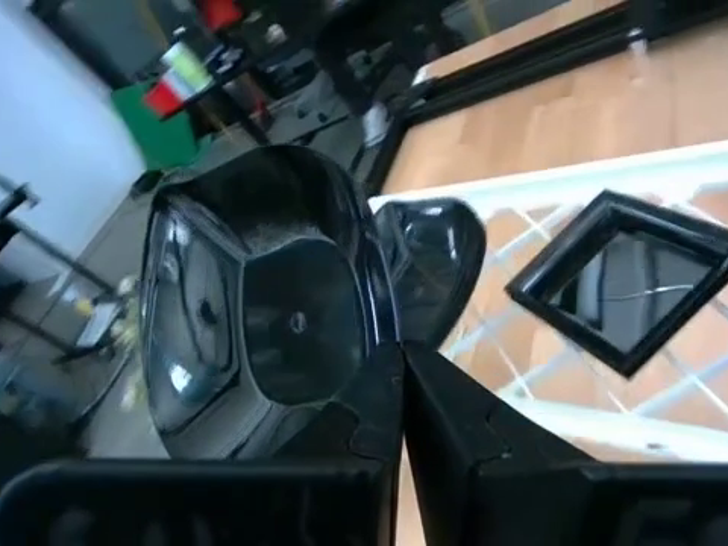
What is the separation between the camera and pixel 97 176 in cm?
459.4

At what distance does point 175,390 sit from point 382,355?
3.40 inches

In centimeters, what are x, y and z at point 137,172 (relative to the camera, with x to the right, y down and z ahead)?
(-228.2, -101.4, 489.7)

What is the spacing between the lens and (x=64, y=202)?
4.43 m

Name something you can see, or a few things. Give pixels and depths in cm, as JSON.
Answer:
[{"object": "square black dish", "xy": [628, 281], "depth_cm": 19.1}, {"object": "glossy black rounded dish", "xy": [260, 328], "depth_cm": 14.7}]

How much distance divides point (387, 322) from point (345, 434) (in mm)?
64

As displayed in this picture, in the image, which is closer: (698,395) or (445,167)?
(698,395)

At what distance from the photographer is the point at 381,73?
3.04 meters

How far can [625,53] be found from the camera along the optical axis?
21.36 inches

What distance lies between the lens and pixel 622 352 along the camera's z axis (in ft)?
0.56

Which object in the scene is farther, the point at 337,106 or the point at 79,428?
the point at 337,106

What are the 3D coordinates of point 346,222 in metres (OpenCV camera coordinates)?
(-0.005, -0.014, 0.134)

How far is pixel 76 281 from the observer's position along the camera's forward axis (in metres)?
3.78

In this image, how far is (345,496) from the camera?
0.111 ft

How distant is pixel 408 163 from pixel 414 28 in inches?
74.56

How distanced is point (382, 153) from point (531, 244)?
47.4cm

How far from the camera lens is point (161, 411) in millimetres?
150
